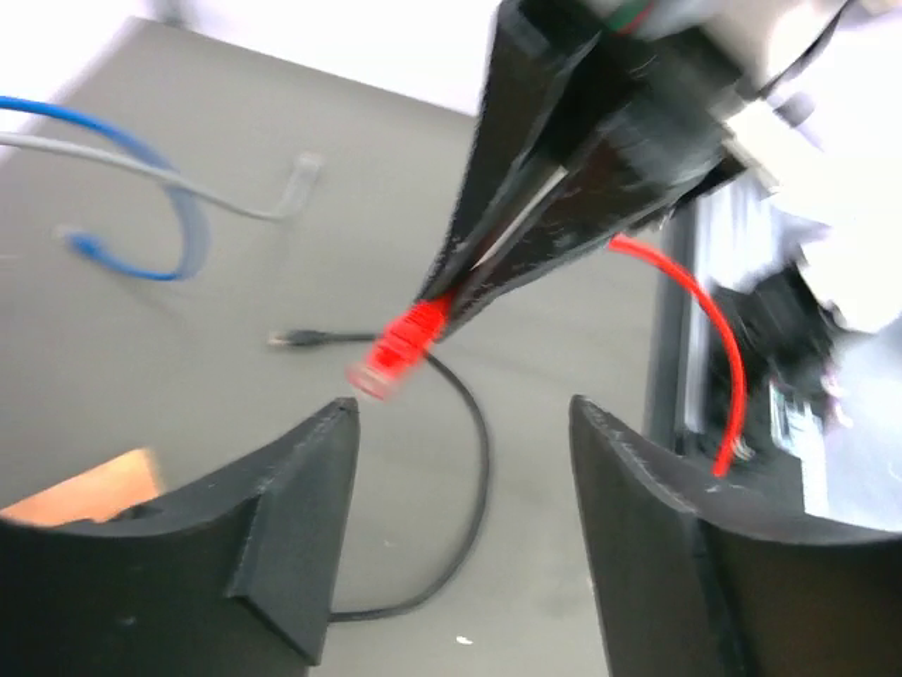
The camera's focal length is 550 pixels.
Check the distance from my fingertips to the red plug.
3 cm
